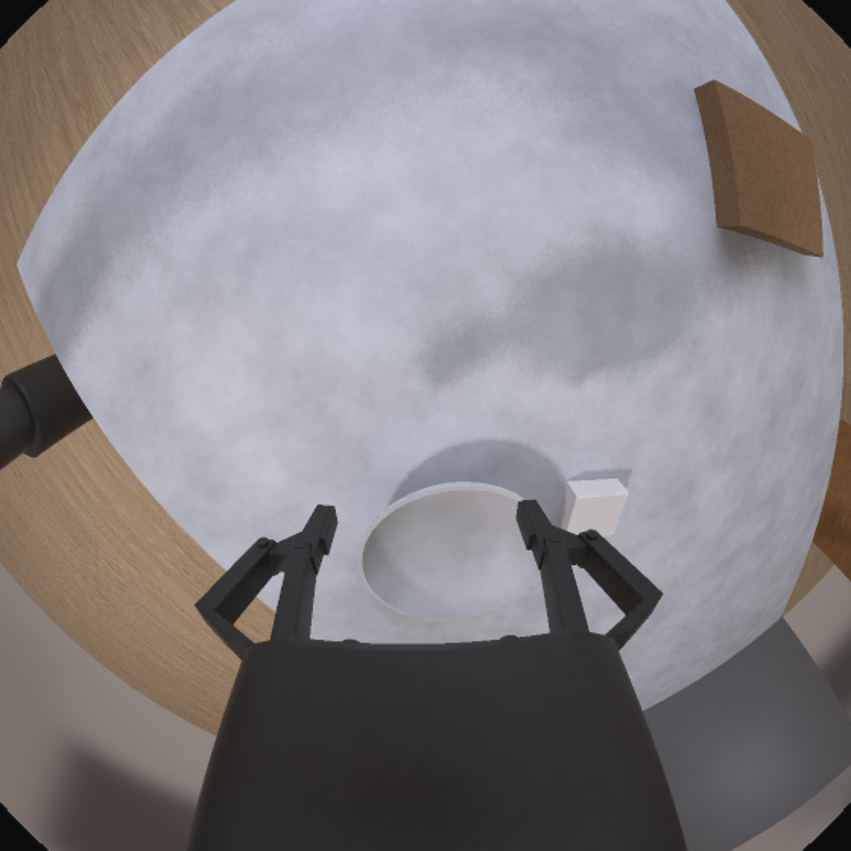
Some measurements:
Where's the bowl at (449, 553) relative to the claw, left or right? Right.
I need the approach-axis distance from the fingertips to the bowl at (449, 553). About 7.9 cm.
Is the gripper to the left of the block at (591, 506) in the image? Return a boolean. True
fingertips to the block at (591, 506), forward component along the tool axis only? About 6.4 cm.
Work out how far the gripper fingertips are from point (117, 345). About 24.6 cm.
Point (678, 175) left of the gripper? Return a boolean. False
